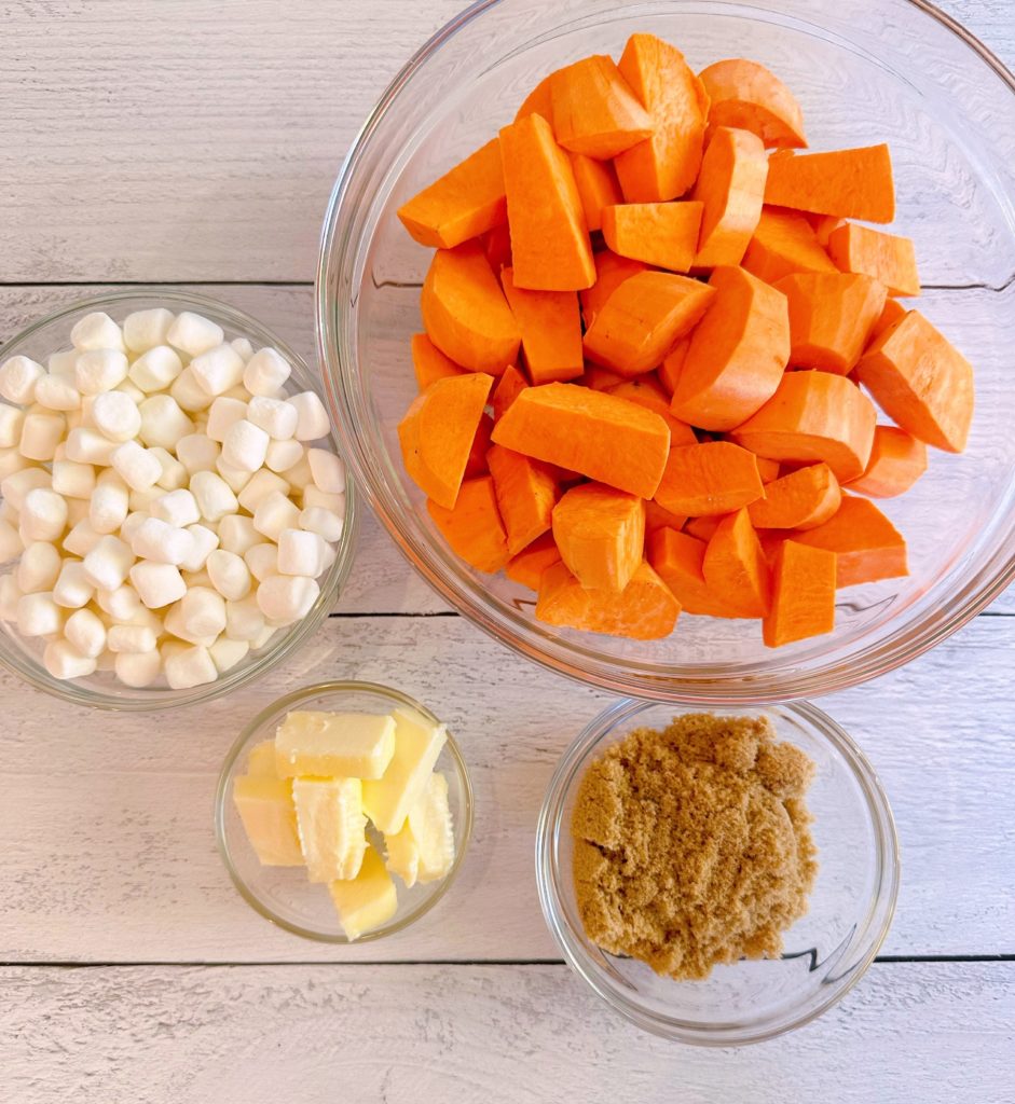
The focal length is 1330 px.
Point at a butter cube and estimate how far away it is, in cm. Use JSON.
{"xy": [403, 772], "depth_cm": 36.2}
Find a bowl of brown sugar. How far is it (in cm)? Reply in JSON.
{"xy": [716, 866], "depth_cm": 36.3}
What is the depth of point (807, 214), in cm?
33.0
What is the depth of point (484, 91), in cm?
36.0
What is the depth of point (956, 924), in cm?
39.0
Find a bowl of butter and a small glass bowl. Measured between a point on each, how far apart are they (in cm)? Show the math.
Bowl of butter: pixel (343, 811), depth ≈ 35.5 cm
Small glass bowl: pixel (808, 940), depth ≈ 39.0 cm
Difference in the image plane ≈ 13.9 cm
Depth difference = 39.0 - 35.5 = 3.5 cm
Total distance = sqrt(difference in the image plane^2 + depth difference^2) = sqrt(13.9^2 + 3.5^2) = 14.3 cm
